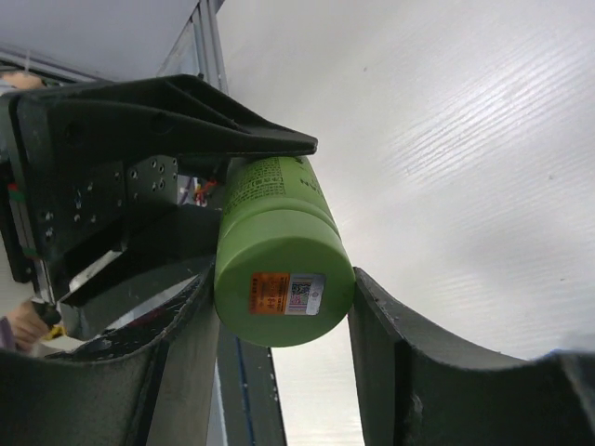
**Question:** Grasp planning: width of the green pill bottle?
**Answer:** It measures about 0.044 meters.

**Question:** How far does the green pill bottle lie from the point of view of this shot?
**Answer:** It's about 0.119 meters away.

